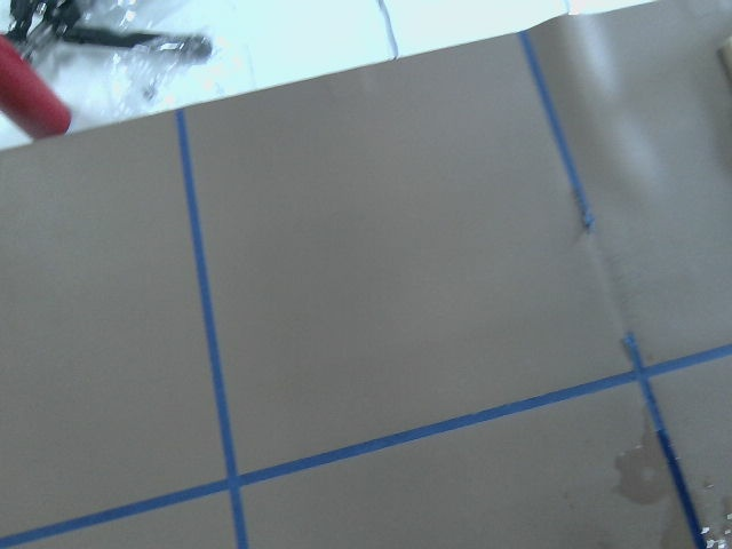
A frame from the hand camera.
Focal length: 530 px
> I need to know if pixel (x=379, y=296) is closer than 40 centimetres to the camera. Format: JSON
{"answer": false}
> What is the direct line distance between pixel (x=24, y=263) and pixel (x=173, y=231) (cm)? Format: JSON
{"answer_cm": 15.7}
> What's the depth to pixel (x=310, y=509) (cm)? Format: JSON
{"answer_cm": 48.9}
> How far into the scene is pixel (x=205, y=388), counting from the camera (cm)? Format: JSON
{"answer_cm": 51.8}
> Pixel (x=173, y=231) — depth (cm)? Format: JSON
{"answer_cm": 56.0}
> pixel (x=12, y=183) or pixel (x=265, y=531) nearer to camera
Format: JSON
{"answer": "pixel (x=265, y=531)"}
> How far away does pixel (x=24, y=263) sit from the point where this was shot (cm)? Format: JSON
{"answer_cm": 55.2}
